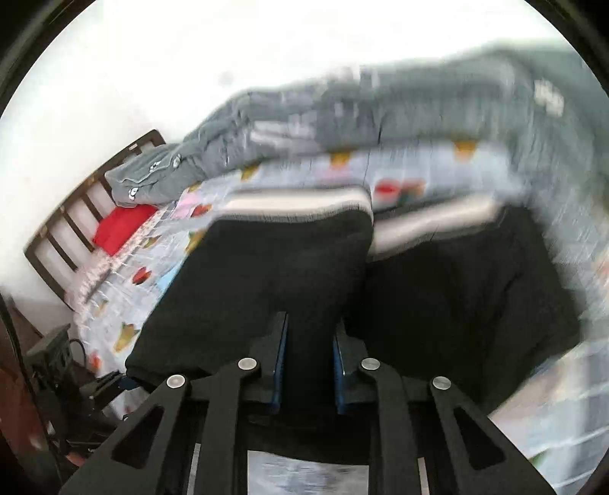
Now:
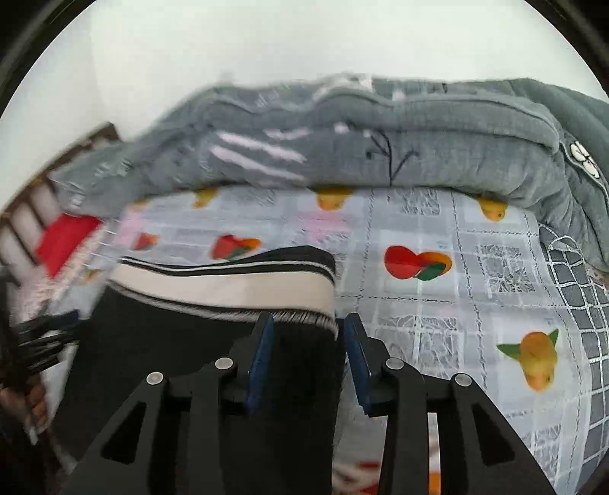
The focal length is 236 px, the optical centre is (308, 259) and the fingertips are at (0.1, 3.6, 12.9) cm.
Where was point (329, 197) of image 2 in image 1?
[338, 156]
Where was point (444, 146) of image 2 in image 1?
[412, 107]
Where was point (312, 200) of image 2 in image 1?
[327, 160]
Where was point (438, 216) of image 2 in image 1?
[419, 157]
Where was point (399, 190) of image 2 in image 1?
[390, 145]
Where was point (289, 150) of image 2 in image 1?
[306, 127]
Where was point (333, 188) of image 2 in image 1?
[340, 149]
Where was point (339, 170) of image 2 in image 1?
[341, 135]
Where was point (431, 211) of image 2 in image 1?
[414, 155]
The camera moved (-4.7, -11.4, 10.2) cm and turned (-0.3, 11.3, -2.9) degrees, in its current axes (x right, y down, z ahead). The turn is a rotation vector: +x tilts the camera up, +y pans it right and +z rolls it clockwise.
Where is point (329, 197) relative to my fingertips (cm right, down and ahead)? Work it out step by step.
In image 1: (338, 156)
Lens distortion: too large to triangulate
Estimated depth ≈ 33.7 cm
Right of the camera ≈ 3.1 cm
Down from the camera ≈ -9.0 cm
Offset = (right, down, depth) - fingertips = (3.1, -9.0, 33.7) - (0.1, 3.6, 12.9) = (3.0, -12.6, 20.8) cm
Between the fingers? no
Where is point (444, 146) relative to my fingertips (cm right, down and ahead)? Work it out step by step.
In image 1: (412, 107)
Lens distortion: large, but it has little effect on this depth
With the camera's turn undone = (412, 107) rotated by (0.3, -11.3, 2.9) degrees = (367, 119)
Parallax in x = 367 - 444 = -77 px
Pixels from centre = 367 - 308 = 59 px
Depth = (focal length · move right - pixels from centre · move ahead) / parallax = (236 · (-4.7) - 59 · 10.2) / (-77) = (-1109.2 - 601.8) / (-77) = -1711 / (-77) = 22.2 cm
Right of the camera ≈ 16.2 cm
Down from the camera ≈ -13.4 cm
Offset = (right, down, depth) - fingertips = (16.2, -13.4, 22.2) - (0.1, 3.6, 12.9) = (16.1, -17.0, 9.3) cm
Between the fingers? no
